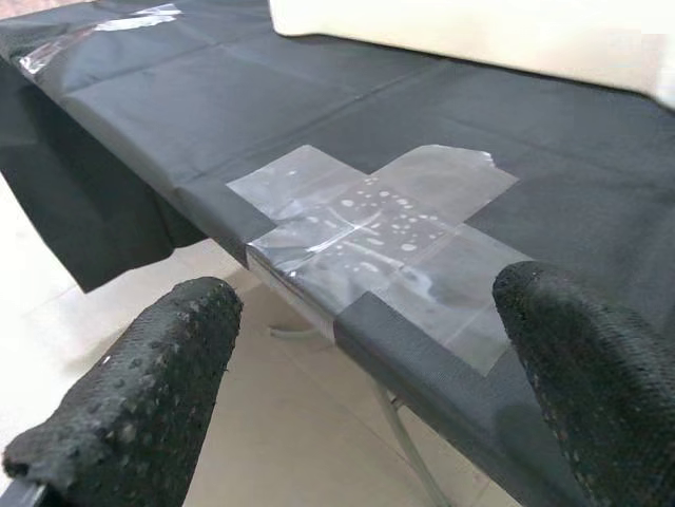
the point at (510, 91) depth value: 27.6 centimetres.
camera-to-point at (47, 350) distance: 94.3 centimetres.
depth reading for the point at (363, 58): 33.5 centimetres.
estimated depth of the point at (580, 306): 7.3 centimetres.
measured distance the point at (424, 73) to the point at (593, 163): 14.7 centimetres.
